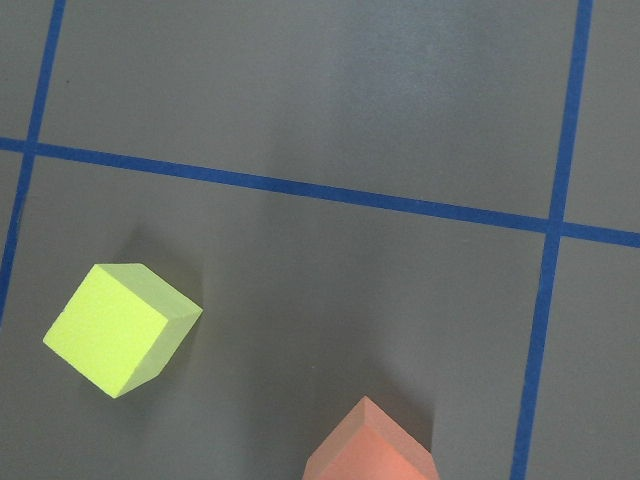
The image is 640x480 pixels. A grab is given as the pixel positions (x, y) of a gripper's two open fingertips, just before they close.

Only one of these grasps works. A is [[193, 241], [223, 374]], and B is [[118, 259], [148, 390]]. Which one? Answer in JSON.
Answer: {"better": "B", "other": "slips"}

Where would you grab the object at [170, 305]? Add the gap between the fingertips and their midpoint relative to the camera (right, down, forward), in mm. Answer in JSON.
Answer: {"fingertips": [[112, 261], [139, 392]], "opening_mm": 90, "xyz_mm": [-131, 59, 310]}

